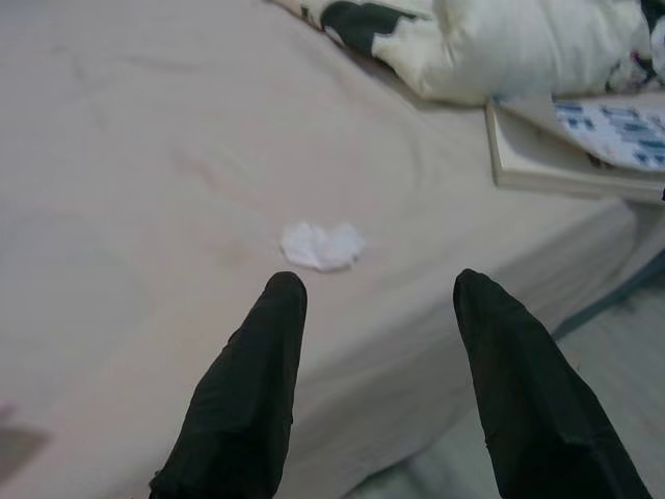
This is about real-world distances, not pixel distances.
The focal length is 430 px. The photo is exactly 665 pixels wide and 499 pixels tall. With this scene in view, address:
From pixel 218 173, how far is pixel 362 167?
148 mm

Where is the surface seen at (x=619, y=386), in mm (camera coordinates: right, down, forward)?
(545, 264, 809)

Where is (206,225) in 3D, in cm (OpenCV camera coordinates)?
(-11.9, -2.2, 38.6)

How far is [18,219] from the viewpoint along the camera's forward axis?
15.14 inches

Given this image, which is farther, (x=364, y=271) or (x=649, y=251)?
(x=649, y=251)

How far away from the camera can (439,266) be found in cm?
36.1

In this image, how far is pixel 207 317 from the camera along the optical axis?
0.324 metres

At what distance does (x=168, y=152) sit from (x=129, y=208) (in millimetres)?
89

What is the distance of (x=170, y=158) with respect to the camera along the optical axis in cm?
44.9

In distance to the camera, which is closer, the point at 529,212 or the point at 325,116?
the point at 529,212

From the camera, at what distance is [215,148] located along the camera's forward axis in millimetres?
461

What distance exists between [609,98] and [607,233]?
8.17 inches

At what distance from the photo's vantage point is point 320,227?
0.385 m

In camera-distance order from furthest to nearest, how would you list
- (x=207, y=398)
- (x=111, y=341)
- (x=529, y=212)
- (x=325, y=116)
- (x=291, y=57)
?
(x=291, y=57) > (x=325, y=116) > (x=529, y=212) > (x=111, y=341) > (x=207, y=398)

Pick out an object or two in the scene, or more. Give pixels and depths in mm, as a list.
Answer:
- tissue (323, 243): 371 mm

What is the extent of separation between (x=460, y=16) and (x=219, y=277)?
38.2cm

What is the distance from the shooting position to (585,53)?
48.3 centimetres

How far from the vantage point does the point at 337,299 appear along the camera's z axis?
0.338 meters
